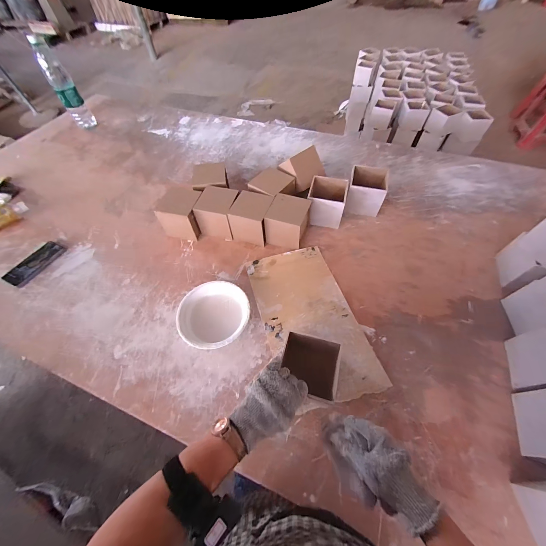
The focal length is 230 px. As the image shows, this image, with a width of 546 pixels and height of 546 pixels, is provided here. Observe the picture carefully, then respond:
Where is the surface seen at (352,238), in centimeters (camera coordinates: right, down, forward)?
(25.1, -10.8, 73.6)

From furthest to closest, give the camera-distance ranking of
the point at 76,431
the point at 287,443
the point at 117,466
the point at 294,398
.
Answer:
1. the point at 76,431
2. the point at 117,466
3. the point at 287,443
4. the point at 294,398

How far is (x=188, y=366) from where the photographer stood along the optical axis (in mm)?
549

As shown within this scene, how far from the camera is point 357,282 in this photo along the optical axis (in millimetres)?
654

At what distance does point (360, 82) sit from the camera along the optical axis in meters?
1.75

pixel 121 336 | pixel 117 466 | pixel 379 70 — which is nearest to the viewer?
pixel 121 336

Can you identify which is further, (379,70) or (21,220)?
(379,70)

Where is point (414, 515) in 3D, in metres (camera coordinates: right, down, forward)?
(0.168, 0.288, 0.278)

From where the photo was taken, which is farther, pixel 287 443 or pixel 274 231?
pixel 274 231

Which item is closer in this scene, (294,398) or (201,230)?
(294,398)

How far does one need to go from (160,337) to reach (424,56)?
2629 mm

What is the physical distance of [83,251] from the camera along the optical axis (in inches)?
29.50

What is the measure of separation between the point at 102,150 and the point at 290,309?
3.858ft

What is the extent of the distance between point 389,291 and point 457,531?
45.7 centimetres

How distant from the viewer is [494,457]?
17.33 inches

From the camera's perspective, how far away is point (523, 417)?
45.0 centimetres

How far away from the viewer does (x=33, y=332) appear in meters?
0.61

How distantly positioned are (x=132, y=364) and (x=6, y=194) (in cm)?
93.2

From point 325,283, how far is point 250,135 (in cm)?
85.6

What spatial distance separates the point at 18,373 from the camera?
4.261 feet

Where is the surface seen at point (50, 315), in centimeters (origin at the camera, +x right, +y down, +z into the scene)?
(-59.5, 11.3, 62.7)

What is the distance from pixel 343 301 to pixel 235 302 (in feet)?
0.95

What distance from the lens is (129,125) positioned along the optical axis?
3.880 ft
